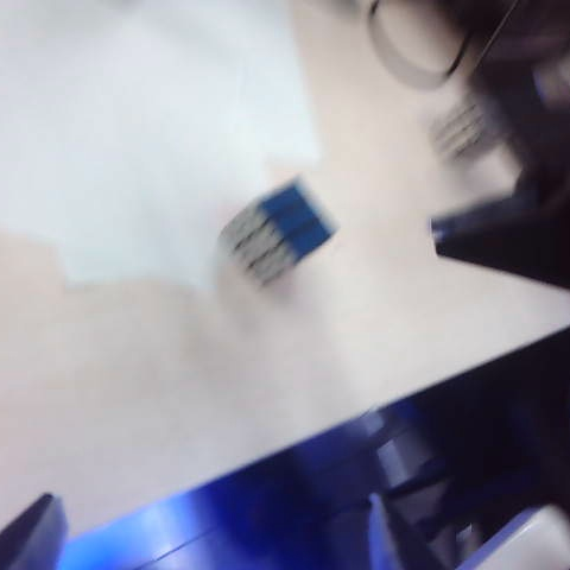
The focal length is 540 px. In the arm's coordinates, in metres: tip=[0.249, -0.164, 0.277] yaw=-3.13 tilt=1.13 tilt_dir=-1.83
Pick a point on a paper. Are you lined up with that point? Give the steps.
Paper: at (112, 132)
Going straight down, the gripper lands: below the picture
Offset right in the picture: about 0.001 m
Offset up in the picture: about 0.310 m
Picture right, in the arm's axes = (cos(yaw), sin(yaw)) = (cos(-3.13), sin(-3.13)) = (-1.000, -0.012)
Picture up, in the arm's axes = (-sin(yaw), cos(yaw)) = (0.012, -1.000)
Move = offset right * picture right + offset up * picture up = 0.001 * (-1.000, -0.012) + 0.310 * (0.012, -1.000) = (0.003, -0.310) m
New position = tip + move = (0.249, -0.164) + (0.003, -0.310) = (0.252, -0.474) m
Distance to move = sqrt(0.003^2 + (-0.310)^2) = 0.310 m
Lined up (within 0.02 m)? 0.310 >= 0.02, so no
